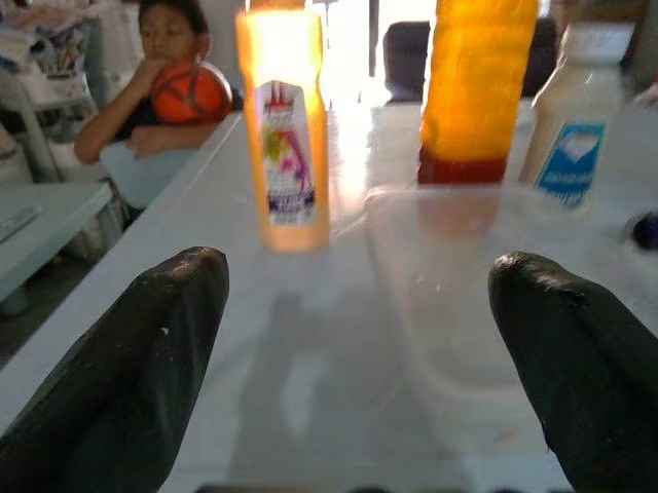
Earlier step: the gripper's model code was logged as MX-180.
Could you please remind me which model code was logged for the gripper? MX-180
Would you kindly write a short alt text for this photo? A gripper with black fingers faces bottles and a clear container on a pale table, with a child holding a ball in the background.
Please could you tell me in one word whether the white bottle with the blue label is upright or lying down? Upright
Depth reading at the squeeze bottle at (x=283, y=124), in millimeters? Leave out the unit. 258
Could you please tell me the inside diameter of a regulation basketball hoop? 18 inches (about 46 cm)
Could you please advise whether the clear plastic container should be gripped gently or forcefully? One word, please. Gently
